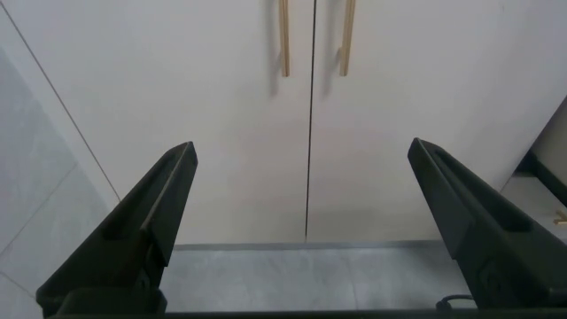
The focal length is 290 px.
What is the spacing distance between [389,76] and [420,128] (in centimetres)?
13.2

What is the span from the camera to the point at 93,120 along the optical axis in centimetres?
51.1

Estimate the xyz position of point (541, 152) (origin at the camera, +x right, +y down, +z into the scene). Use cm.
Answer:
(52.6, -1.9, 58.5)

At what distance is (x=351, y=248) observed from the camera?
2.570ft

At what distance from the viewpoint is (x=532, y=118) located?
53.3 centimetres

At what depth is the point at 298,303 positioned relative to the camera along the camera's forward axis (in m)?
0.696

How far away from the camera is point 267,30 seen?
1.382ft

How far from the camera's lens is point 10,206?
0.400 metres

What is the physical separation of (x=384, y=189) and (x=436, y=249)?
0.932 feet

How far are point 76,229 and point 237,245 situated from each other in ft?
1.238

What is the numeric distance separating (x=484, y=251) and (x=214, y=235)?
2.384 ft

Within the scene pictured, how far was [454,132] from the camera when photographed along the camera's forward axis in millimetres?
548

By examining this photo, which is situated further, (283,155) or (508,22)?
(283,155)

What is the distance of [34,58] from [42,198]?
0.716ft

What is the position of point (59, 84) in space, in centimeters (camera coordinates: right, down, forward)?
(-36.5, -12.6, 46.3)

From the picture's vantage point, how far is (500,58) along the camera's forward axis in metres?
0.454

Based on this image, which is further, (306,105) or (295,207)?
(295,207)

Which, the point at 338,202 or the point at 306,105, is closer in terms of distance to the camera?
the point at 306,105

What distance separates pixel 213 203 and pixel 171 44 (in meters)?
0.361

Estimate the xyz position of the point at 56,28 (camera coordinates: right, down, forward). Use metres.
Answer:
(-0.329, -0.192, 0.411)

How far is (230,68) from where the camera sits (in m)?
0.456
